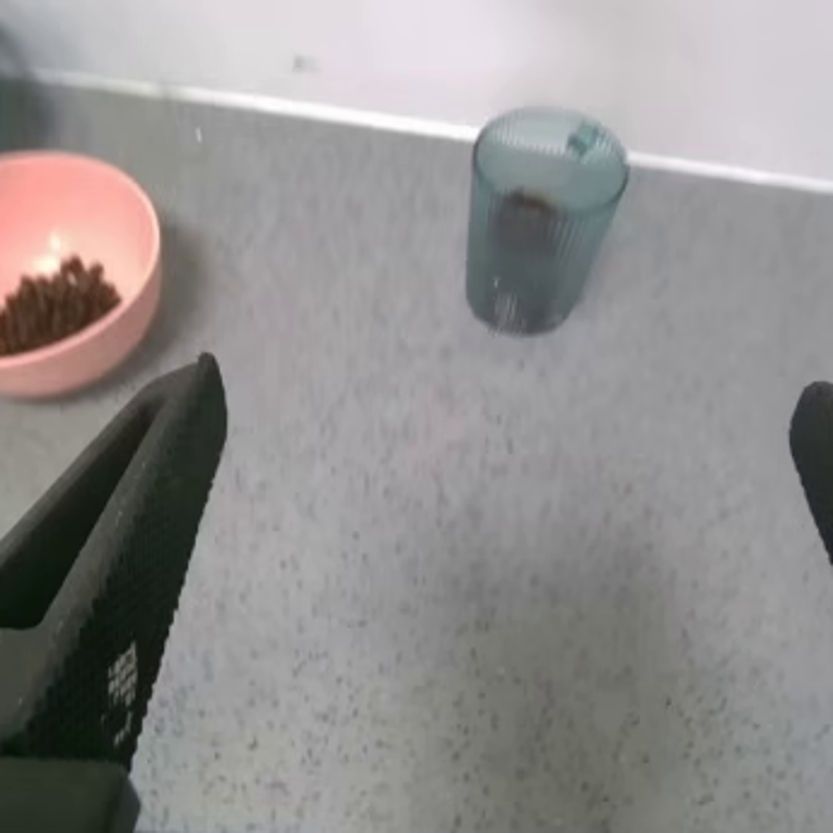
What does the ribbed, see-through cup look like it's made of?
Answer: Clear bluish glass or plastic
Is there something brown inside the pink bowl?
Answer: Yes, small brown pieces
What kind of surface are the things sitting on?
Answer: A speckled grey surface
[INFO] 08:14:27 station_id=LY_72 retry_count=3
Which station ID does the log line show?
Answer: LY_72
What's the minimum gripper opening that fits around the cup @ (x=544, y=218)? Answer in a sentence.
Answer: A gripper closing on the cup @ (x=544, y=218) needs an opening of about 75 millimeters.
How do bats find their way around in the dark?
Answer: Many bats use echolocation, making calls and listening for the echoes.
